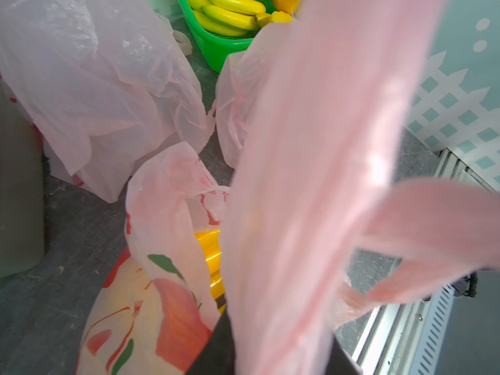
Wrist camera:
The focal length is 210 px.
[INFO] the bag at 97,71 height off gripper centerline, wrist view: 8.6 centimeters up
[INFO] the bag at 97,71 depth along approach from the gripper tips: 16.4 centimeters
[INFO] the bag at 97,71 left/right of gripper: left
